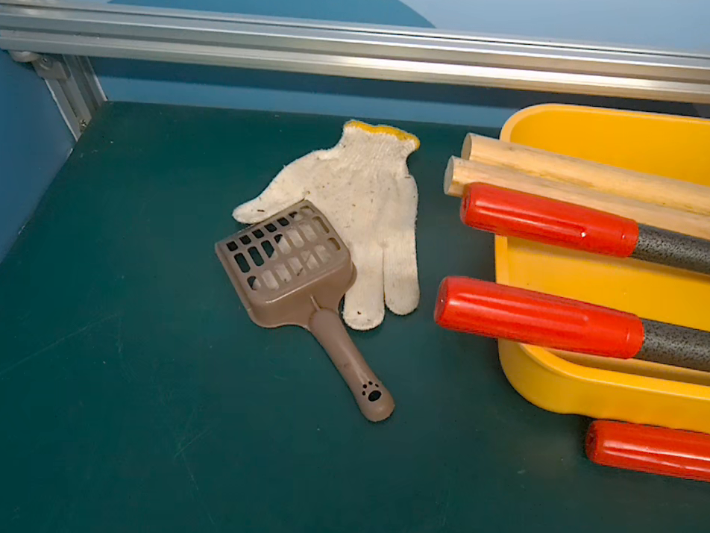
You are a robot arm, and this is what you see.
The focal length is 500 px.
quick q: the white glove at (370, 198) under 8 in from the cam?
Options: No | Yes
No
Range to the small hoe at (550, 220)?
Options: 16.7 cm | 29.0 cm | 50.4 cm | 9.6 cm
29.0 cm
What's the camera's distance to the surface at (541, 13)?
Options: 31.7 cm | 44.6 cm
44.6 cm
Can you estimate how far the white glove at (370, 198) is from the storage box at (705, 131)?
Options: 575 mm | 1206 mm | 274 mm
274 mm
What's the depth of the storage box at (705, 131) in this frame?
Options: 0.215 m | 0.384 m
0.384 m
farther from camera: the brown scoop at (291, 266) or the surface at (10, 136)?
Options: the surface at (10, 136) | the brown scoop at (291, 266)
the surface at (10, 136)
